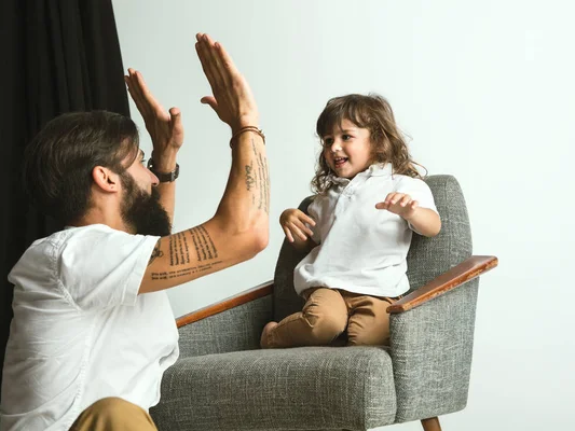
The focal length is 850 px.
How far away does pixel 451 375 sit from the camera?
2.14 meters

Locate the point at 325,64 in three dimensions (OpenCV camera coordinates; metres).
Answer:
(0.15, -0.59, 3.29)

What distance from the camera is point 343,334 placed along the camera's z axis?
239 cm

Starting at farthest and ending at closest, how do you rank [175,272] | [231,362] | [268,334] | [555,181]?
[555,181] → [268,334] → [231,362] → [175,272]

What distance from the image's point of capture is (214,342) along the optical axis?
8.14 feet

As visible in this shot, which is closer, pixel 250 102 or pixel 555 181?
pixel 250 102

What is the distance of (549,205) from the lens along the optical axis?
3.05 m

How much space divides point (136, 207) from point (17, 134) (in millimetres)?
1761

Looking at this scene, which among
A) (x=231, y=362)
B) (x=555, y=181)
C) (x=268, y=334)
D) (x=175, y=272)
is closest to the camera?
(x=175, y=272)

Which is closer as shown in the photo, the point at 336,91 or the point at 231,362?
the point at 231,362

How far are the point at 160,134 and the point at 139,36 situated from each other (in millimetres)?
1646

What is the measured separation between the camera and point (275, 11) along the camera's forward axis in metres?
3.37

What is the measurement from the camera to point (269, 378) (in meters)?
1.95

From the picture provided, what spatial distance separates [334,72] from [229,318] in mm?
1186

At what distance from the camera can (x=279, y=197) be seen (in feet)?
10.9

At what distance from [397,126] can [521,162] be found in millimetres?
542

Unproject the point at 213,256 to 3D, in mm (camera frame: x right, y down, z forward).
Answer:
(-133, 74, 1527)

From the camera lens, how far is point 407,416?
1986 mm

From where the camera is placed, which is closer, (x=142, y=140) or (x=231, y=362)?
(x=231, y=362)

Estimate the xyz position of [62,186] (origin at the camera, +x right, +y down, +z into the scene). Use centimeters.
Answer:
(-44, -6, 167)

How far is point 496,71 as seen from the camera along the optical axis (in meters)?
3.09

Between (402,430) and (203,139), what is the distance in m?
1.38

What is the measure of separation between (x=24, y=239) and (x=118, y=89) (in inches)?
27.1
